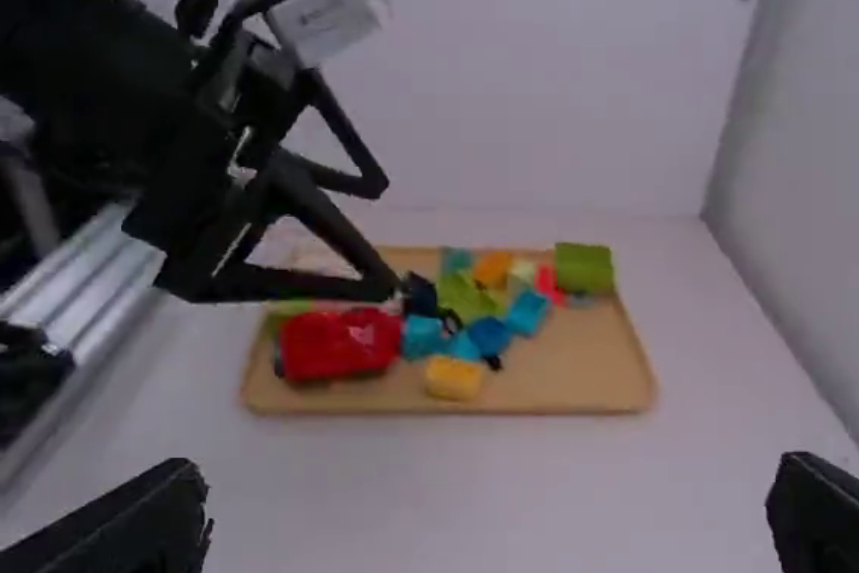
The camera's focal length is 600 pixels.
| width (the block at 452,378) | 2 inches |
